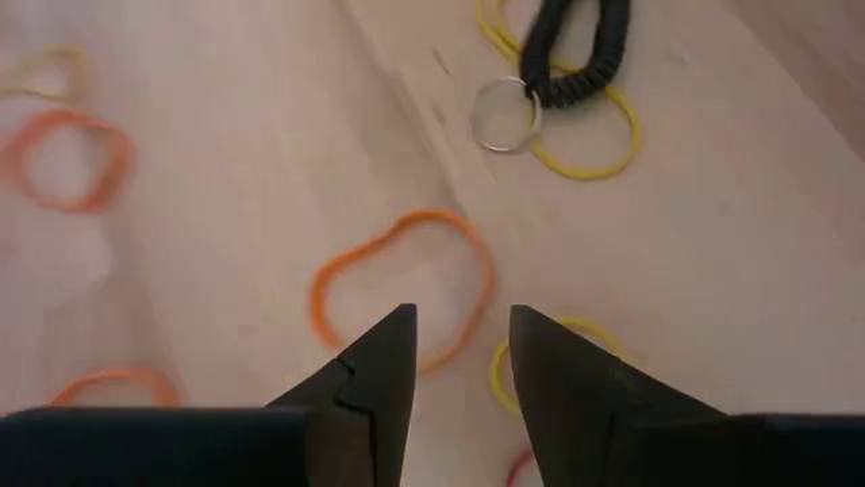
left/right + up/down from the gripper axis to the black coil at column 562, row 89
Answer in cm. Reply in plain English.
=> Aligning the claw with the black coil at column 562, row 89 in gripper coordinates takes 3.4 centimetres to the right and 5.4 centimetres up.
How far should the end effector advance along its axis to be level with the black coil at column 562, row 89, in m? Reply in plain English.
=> Along the tool axis, the black coil at column 562, row 89 sits beyond the tool tip by 0.060 metres.
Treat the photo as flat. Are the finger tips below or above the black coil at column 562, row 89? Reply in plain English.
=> In the photo, the finger tips are below the black coil at column 562, row 89.
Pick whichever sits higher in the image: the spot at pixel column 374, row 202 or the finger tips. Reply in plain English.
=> The spot at pixel column 374, row 202 is higher in the image.
